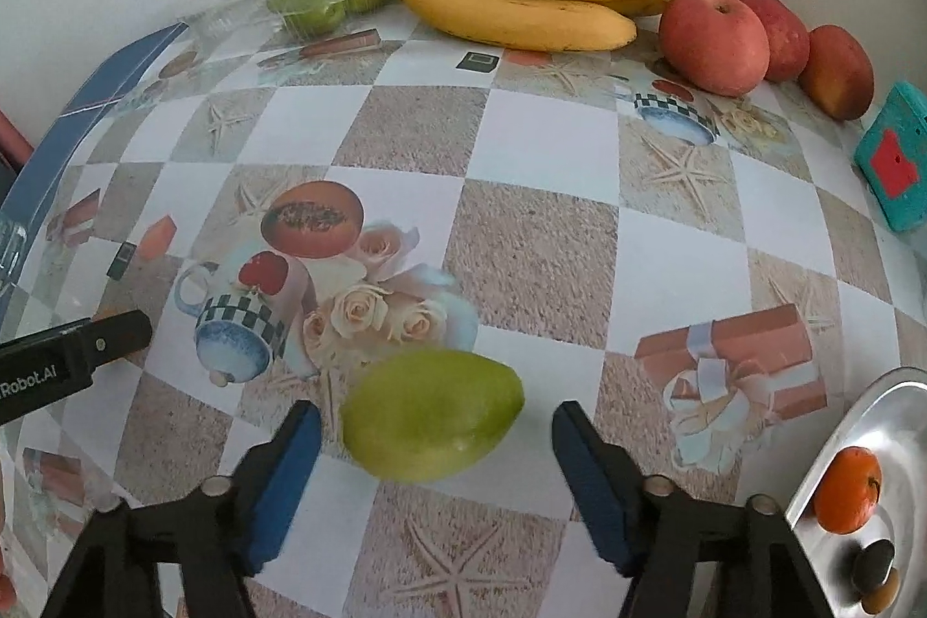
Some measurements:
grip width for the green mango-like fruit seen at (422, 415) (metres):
0.037
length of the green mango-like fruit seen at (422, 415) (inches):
2.1
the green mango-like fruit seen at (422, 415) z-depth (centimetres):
10.3
